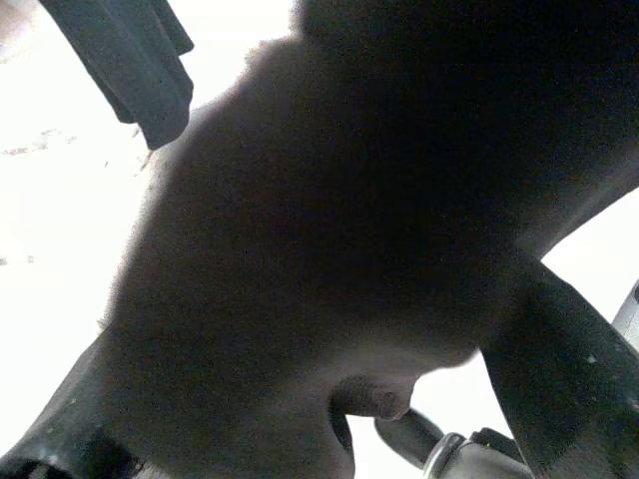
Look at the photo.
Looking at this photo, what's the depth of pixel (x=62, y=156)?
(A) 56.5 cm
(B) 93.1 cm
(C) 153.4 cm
B
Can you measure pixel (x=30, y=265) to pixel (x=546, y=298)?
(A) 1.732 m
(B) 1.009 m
B
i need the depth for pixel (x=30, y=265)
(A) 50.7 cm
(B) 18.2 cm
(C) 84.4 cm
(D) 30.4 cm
C
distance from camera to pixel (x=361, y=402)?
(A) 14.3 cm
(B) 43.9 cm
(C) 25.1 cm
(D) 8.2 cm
D
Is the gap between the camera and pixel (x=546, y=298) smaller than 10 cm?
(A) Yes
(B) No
A
